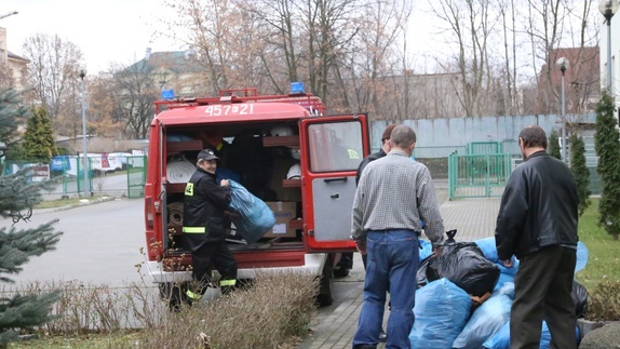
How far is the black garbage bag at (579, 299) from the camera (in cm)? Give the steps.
Endpoints: (577, 280), (581, 318)
True size ≈ 30.6 cm
Size in pixels = √((581 − 577)² + (318 − 280)²) = 38 px
Focal length ≈ 960 px
Distance from the camera = focal length × true size ÷ size in pixels = 960 × 30.6 ÷ 38 = 773.1 cm
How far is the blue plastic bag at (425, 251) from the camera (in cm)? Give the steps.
Endpoints: (422, 238), (422, 261)
True size ≈ 22.0 cm
Size in pixels = 261 − 238 = 23 px
Distance from the camera = focal length × true size ÷ size in pixels = 960 × 22.0 ÷ 23 = 918.3 cm
